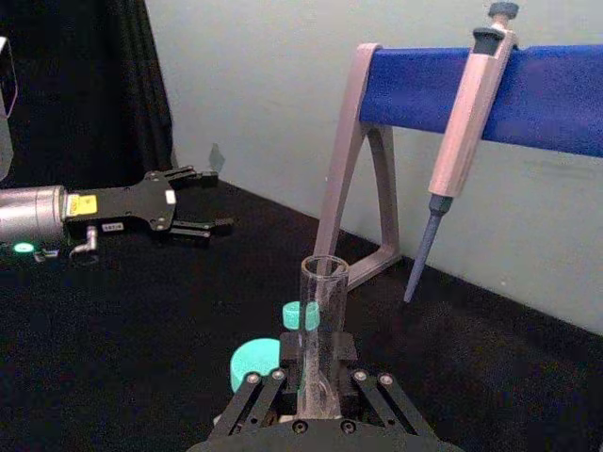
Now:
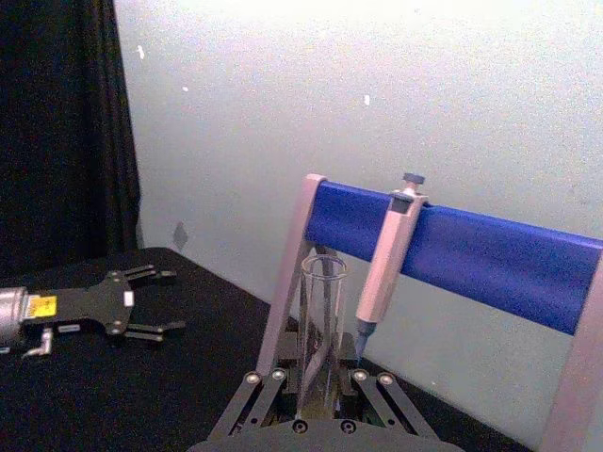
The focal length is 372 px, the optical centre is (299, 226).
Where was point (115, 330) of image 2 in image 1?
[160, 227]
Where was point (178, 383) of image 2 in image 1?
[229, 290]
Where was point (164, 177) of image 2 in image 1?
[194, 96]
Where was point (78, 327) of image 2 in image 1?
[122, 225]
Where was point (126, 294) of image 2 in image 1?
[168, 192]
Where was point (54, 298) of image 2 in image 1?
[94, 196]
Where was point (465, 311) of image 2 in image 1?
[547, 197]
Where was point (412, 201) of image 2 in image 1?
[502, 37]
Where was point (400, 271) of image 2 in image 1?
[482, 135]
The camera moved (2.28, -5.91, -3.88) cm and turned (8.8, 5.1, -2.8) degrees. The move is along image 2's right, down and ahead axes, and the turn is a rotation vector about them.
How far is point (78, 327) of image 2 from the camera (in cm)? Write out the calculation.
In image 1: (122, 225)
Lens distortion: small
Without the rotation = (122, 225) rotated by (-8.8, -5.1, 2.8) degrees = (76, 274)
Shift in y = 274 - 327 = -53 px
Pixels from centre = 274 - 226 = 48 px
Depth = (focal length * move down - pixels from centre * move ahead) / shift = (372 * (-5.91) - 48 * (-3.88)) / (-53) = (-2198.52 - (-186.24)) / (-53) = -2012.28 / (-53) = 38.0 cm
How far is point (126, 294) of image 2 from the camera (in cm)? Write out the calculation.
In image 1: (168, 192)
Lens distortion: small
Without the rotation = (168, 192) rotated by (-8.8, -5.1, 2.8) degrees = (130, 242)
Shift in y = 242 - 294 = -52 px
Pixels from centre = 242 - 226 = 16 px
Depth = (focal length * move down - pixels from centre * move ahead) / shift = (372 * (-5.91) - 16 * (-3.88)) / (-52) = (-2198.52 - (-62.08)) / (-52) = -2136.44 / (-52) = 41.1 cm
